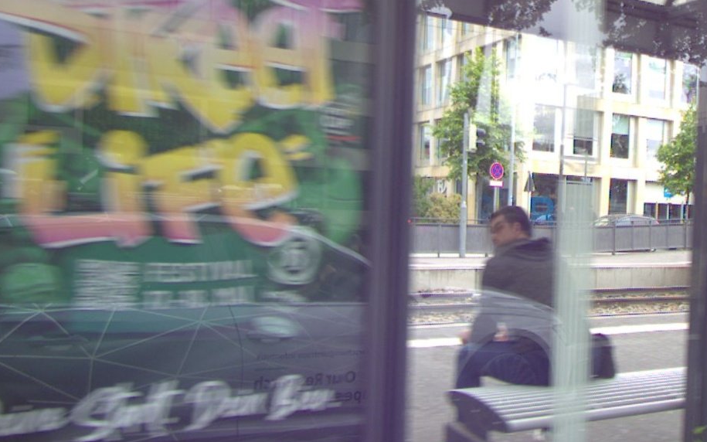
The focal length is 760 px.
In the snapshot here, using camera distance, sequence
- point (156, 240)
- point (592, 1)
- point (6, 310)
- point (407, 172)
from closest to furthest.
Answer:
point (6, 310)
point (156, 240)
point (407, 172)
point (592, 1)

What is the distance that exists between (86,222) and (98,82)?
35 centimetres

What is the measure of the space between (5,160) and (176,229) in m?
0.42

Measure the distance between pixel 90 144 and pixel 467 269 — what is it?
1689 millimetres

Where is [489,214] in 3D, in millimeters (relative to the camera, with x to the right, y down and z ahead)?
(641, -29, 3528)

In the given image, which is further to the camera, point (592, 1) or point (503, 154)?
point (503, 154)

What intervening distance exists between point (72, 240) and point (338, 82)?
0.83 meters

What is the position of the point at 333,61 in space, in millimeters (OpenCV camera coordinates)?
(-53, -450, 2288)

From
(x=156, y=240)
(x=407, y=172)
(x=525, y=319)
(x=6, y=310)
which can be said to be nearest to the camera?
(x=6, y=310)

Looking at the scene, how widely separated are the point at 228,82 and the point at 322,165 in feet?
1.12

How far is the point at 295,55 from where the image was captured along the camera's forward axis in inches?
89.7

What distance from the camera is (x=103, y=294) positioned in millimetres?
2099

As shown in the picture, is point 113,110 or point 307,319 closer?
point 113,110

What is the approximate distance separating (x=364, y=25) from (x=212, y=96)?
49 centimetres

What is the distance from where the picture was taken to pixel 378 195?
7.70 ft

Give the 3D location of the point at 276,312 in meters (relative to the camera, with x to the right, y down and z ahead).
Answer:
(-0.22, 0.26, 2.27)

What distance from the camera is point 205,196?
219cm

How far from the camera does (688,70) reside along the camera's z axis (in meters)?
2.88

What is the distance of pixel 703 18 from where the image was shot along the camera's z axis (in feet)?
9.43

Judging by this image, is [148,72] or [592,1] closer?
[148,72]

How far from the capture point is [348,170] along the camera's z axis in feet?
7.64

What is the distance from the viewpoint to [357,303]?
7.68 ft

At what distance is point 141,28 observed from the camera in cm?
214
